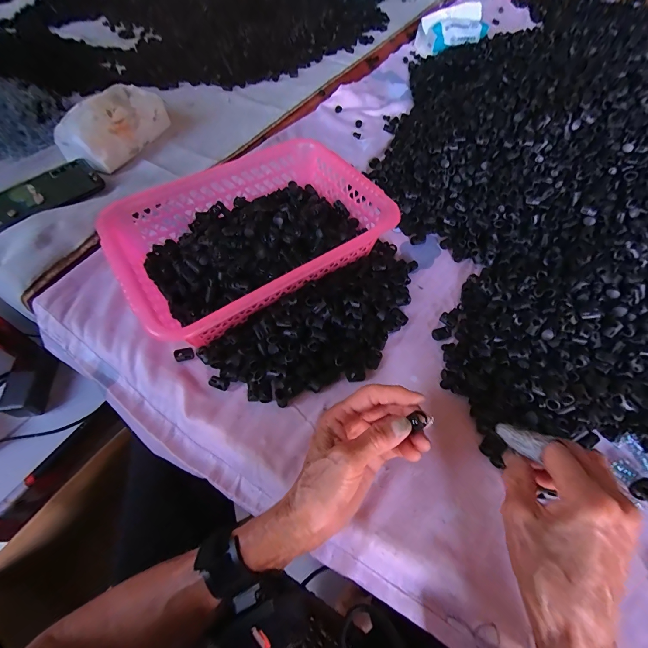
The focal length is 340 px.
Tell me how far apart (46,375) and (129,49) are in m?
0.721

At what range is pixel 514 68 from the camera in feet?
1.830

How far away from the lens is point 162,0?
86.2 cm

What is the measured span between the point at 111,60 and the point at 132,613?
964mm

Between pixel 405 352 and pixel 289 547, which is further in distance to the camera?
pixel 405 352

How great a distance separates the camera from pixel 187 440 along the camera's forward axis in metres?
0.335

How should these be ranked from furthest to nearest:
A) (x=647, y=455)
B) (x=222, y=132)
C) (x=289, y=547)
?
(x=222, y=132), (x=647, y=455), (x=289, y=547)

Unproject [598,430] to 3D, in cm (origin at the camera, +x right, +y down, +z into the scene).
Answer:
(27.0, 10.4, 33.0)

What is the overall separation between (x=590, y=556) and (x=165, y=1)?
128.9 cm

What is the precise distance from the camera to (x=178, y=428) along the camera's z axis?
34.3 cm

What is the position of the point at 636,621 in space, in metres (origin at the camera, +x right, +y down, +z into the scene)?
(0.234, 0.223, 0.252)

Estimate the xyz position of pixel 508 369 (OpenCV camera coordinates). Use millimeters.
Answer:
(186, 46, 338)

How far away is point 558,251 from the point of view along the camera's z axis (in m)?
0.418

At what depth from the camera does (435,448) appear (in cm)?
32.0

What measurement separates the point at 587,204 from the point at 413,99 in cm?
43.3

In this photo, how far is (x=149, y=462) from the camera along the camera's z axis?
0.410 metres

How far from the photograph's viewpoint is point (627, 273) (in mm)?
387

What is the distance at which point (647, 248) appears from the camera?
393 millimetres

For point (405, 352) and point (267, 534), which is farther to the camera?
point (405, 352)

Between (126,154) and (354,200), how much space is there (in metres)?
0.383

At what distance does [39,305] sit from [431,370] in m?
0.461

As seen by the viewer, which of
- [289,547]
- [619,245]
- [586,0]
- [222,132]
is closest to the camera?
[289,547]

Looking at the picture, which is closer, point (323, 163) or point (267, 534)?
point (267, 534)
